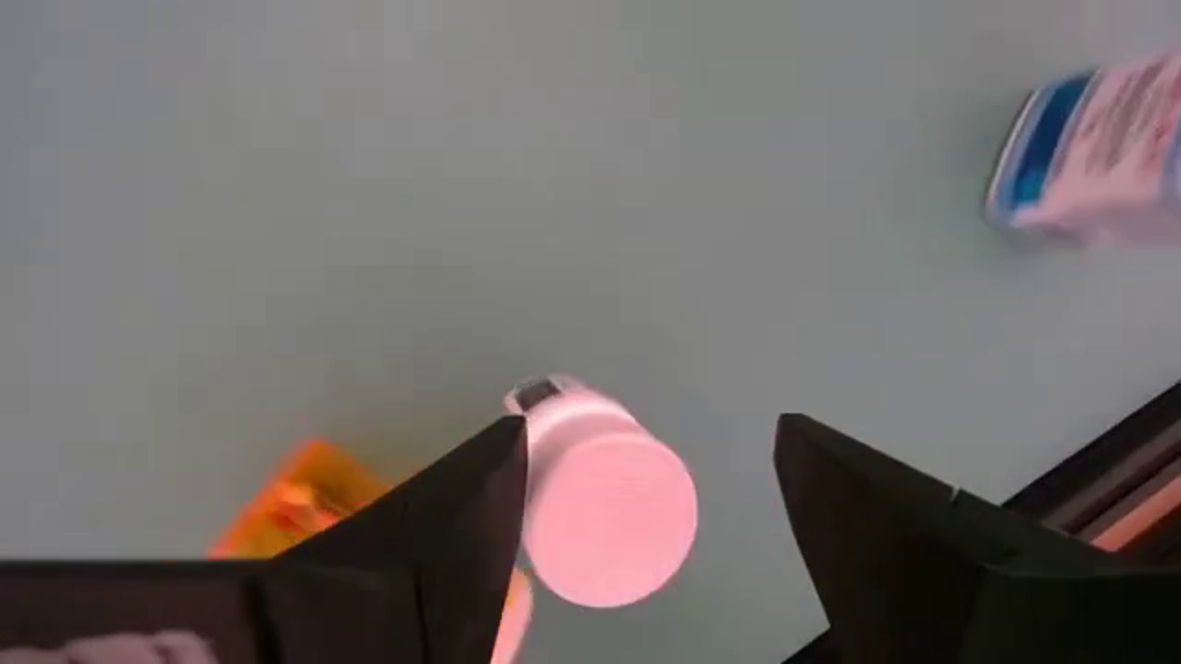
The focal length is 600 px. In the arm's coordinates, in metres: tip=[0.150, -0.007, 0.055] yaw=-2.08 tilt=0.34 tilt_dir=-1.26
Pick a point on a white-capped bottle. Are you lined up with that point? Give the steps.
White-capped bottle: at (606, 508)
Spot straight below the gripper: (637, 422)
Gap right in the picture ≈ -0.007 m
Gap up in the picture ≈ -0.016 m
Picture right, in the arm's axes = (cos(yaw), sin(yaw)) = (cos(-2.08), sin(-2.08)) = (-0.487, -0.873)
Picture up, in the arm's axes = (-sin(yaw), cos(yaw)) = (0.873, -0.487)
Move = gap right · picture right + gap up · picture up = -0.007 · (-0.487, -0.873) + (-0.016) · (0.873, -0.487) = (-0.011, 0.014) m
Target = tip + move = (0.150, -0.007) + (-0.011, 0.014) = (0.139, 0.007) m
Distance to move = √((-0.011)² + 0.014²) = 0.018 m
Lined up (within 0.02 m)? 0.018 < 0.02, so yes
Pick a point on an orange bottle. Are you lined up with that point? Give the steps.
Orange bottle: at (296, 498)
Spot straight below the gripper: (637, 422)
Gap right in the picture ≈ -0.076 m
Gap up in the picture ≈ -0.032 m
Picture right, in the arm's axes = (cos(yaw), sin(yaw)) = (cos(-2.08), sin(-2.08)) = (-0.487, -0.873)
Picture up, in the arm's axes = (-sin(yaw), cos(yaw)) = (0.873, -0.487)
Move = gap right · picture right + gap up · picture up = -0.076 · (-0.487, -0.873) + (-0.032) · (0.873, -0.487) = (0.009, 0.082) m
Target = tip + move = (0.150, -0.007) + (0.009, 0.082) = (0.159, 0.075) m
Distance to move = √(0.009² + 0.082²) = 0.082 m
Lined up (within 0.02 m)? 0.082 ≥ 0.02, so no
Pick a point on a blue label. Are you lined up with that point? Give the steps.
Blue label: at (1089, 137)
Spot straight below the gripper: (637, 422)
Gap right in the picture ≈ 0.153 m
Gap up in the picture ≈ 0.069 m
Picture right, in the arm's axes = (cos(yaw), sin(yaw)) = (cos(-2.08), sin(-2.08)) = (-0.487, -0.873)
Picture up, in the arm's axes = (-sin(yaw), cos(yaw)) = (0.873, -0.487)
Move = gap right · picture right + gap up · picture up = 0.153 · (-0.487, -0.873) + 0.069 · (0.873, -0.487) = (-0.014, -0.167) m
Target = tip + move = (0.150, -0.007) + (-0.014, -0.167) = (0.136, -0.174) m
Distance to move = √((-0.014)² + (-0.167)²) = 0.168 m
Lined up (within 0.02 m)? 0.168 ≥ 0.02, so no
